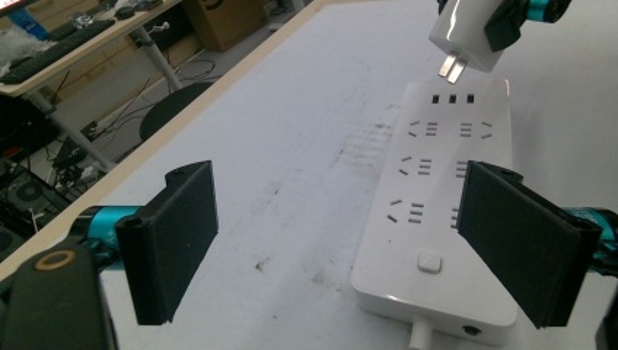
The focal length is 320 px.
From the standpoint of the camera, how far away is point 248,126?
1.291 feet

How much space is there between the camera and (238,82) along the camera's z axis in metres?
0.487

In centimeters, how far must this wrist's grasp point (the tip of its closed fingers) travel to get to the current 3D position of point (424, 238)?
10.6

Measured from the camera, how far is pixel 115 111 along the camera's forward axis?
2229mm

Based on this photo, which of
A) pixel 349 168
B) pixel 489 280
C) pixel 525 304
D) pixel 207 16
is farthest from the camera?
pixel 207 16

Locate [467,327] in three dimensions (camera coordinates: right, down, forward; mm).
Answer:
(83, 80, 166)

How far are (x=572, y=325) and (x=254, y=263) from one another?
203 millimetres

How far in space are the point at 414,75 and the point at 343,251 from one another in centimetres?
23.8

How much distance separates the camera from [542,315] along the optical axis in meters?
0.069

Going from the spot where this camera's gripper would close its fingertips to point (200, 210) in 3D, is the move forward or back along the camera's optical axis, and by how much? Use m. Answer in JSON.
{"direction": "back", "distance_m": 0.024}

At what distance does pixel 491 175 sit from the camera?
0.292 feet

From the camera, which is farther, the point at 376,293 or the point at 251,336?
the point at 251,336

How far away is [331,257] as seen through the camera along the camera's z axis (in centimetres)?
23.7

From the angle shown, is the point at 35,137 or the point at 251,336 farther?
the point at 35,137

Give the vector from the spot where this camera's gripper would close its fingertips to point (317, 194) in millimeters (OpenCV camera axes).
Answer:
(-3, 10, 170)

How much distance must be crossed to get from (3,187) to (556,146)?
67.19 inches

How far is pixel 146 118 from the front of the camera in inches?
40.91

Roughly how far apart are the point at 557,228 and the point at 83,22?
5.899 ft

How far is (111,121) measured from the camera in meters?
2.152

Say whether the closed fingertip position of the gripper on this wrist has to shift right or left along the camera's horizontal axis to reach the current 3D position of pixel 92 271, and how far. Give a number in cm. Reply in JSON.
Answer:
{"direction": "left", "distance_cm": 4.8}

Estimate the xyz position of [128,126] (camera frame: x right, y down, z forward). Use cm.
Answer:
(-116.6, -31.7, 203.6)

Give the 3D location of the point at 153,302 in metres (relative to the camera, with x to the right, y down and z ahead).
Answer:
(-0.034, 0.028, 0.068)

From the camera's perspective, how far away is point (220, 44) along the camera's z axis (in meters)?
2.480

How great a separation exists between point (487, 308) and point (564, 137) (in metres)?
0.177

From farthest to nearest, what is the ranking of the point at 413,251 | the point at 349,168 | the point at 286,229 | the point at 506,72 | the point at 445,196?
the point at 506,72 → the point at 349,168 → the point at 286,229 → the point at 445,196 → the point at 413,251

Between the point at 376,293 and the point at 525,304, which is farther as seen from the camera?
the point at 376,293

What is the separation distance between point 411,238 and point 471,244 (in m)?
0.100
